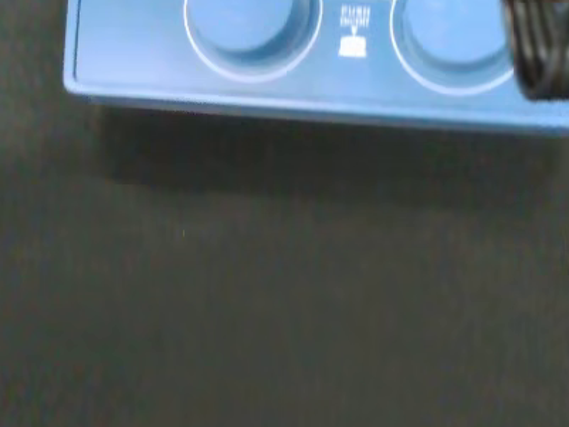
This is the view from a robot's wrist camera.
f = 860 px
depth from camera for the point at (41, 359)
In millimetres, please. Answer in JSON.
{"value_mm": 265}
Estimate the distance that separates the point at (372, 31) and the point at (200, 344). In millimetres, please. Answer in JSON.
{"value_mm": 106}
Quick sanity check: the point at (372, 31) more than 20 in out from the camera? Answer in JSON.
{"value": false}
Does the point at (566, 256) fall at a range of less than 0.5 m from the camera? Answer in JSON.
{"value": true}
